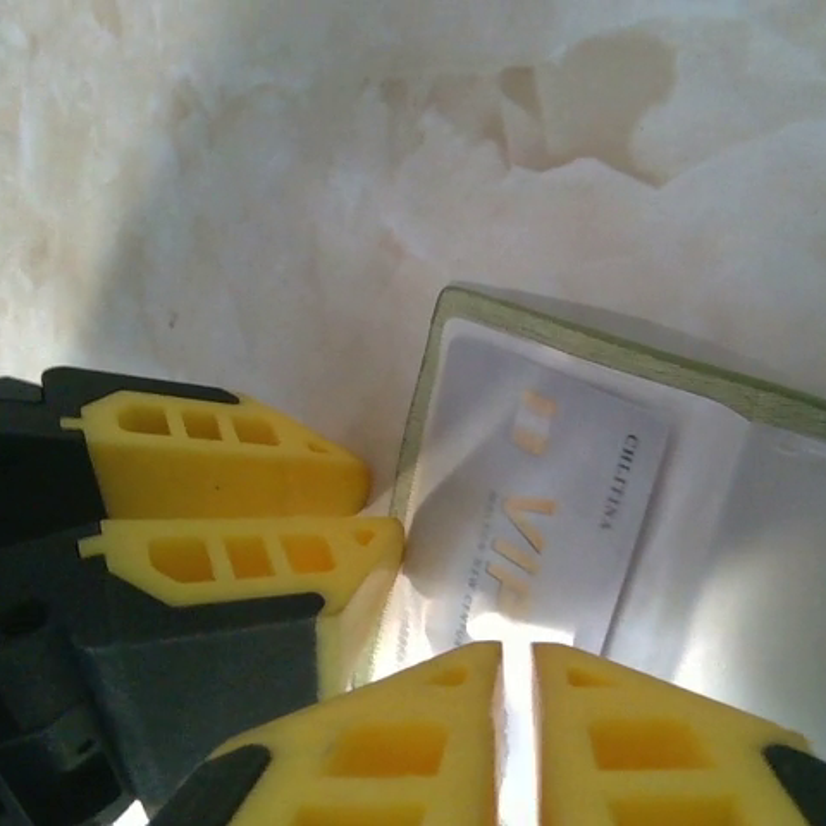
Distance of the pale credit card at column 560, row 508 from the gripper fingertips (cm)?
It measures 4.4 cm.
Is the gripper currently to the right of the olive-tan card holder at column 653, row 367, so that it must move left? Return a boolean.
false
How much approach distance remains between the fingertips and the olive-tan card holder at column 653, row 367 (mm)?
Around 47 mm forward.
